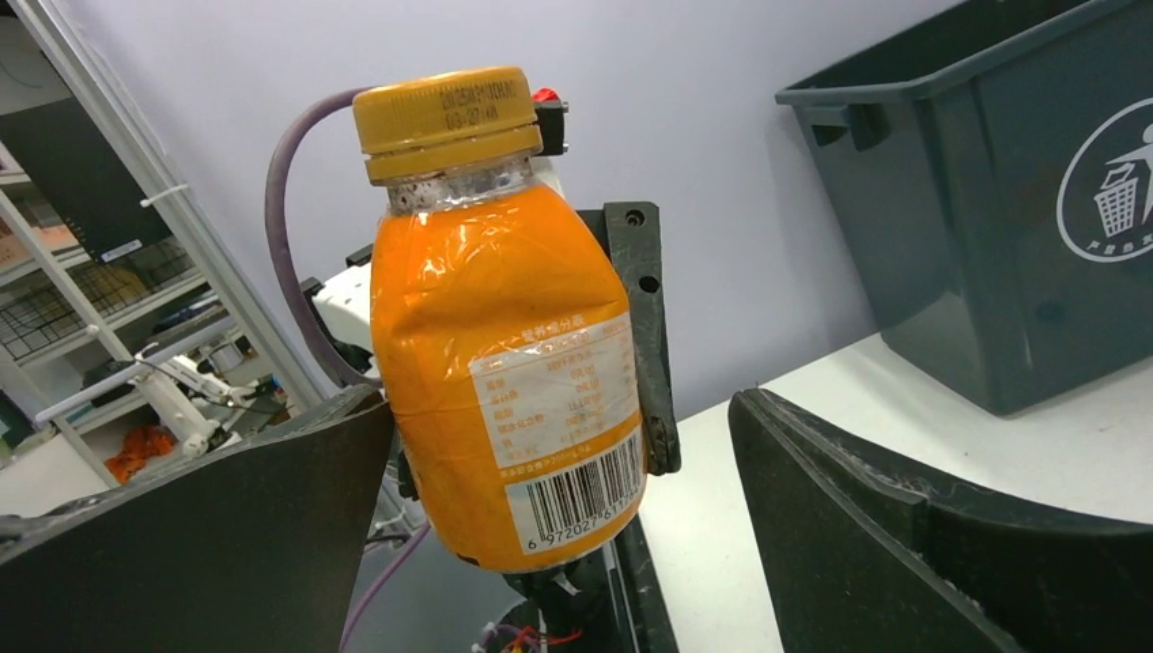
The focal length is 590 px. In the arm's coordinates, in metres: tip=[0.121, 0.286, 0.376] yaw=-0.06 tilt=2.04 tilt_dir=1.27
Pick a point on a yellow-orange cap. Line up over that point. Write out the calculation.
Yellow-orange cap: at (448, 116)
Going straight down, the gripper lands at: (560, 397)
Error right in the picture ≈ 0.007 m, after correcting for the viewing angle (in raw pixels, the point is left of the landing spot)
Error up in the picture ≈ -0.007 m, after correcting for the viewing angle (in raw pixels, the point is above the landing spot)
Picture right, in the arm's axes = (cos(yaw), sin(yaw)) = (cos(-0.06), sin(-0.06)) = (0.998, -0.060)
Picture up, in the arm's axes = (-sin(yaw), cos(yaw)) = (0.060, 0.998)
Move = error right × picture right + error up × picture up = 0.007 × (0.998, -0.060) + (-0.007) × (0.060, 0.998) = (0.007, -0.007) m
Goal = tip + move = (0.121, 0.286) + (0.007, -0.007) = (0.128, 0.279) m
Distance to move = √(0.007² + (-0.007)²) = 0.010 m
Lined up before moving (within 0.02 m)? 0.010 < 0.02, so yes
